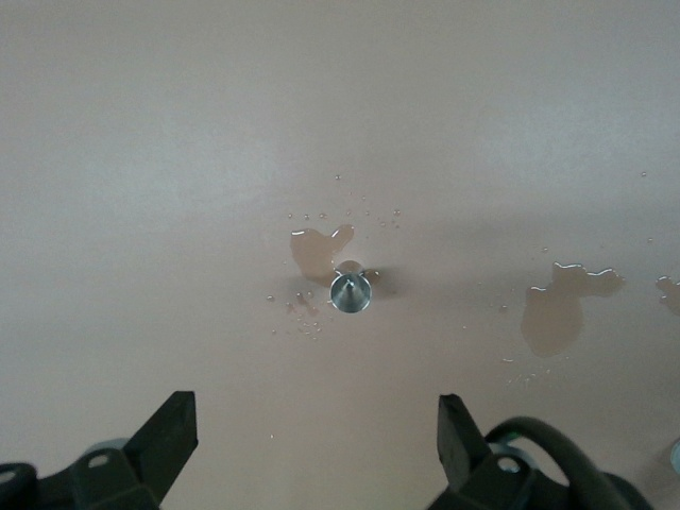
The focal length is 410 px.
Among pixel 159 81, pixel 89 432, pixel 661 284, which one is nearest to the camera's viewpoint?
pixel 159 81

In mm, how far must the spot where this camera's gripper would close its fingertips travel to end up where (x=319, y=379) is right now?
466

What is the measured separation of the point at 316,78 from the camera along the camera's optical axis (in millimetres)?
550

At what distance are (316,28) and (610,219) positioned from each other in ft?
1.585

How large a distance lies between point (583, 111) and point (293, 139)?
15.58 inches

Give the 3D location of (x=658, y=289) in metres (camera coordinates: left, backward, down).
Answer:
(-0.456, -0.590, 0.043)

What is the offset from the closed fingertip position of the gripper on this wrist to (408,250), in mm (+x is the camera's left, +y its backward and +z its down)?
(-103, -420, -75)

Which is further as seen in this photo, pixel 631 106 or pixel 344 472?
pixel 344 472

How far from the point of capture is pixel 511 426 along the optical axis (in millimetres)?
623

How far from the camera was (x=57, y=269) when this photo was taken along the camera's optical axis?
0.593 metres

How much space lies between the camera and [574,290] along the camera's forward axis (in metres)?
0.591

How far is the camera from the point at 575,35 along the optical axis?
1.769 feet

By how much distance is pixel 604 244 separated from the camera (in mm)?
581

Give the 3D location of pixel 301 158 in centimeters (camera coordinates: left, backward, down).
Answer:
(5.8, -56.6, -13.8)

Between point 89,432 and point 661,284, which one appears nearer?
point 661,284

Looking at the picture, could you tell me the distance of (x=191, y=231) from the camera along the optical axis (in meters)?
0.582

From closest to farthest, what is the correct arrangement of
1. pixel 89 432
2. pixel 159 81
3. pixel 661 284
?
pixel 159 81 → pixel 661 284 → pixel 89 432

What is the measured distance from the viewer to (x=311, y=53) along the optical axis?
54.5 centimetres

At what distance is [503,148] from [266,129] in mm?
325

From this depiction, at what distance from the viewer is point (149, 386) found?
618 mm

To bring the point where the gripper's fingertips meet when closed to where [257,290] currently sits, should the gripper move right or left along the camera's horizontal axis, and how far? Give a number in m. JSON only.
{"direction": "left", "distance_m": 0.113}

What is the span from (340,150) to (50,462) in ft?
2.150

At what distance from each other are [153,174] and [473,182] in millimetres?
445

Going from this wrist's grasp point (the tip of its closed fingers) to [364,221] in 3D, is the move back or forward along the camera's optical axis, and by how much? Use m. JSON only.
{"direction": "forward", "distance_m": 0.415}

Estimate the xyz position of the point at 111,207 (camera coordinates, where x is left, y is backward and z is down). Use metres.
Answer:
(0.328, -0.579, -0.073)

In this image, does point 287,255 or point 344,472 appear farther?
point 344,472

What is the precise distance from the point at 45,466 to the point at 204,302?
37.6 cm
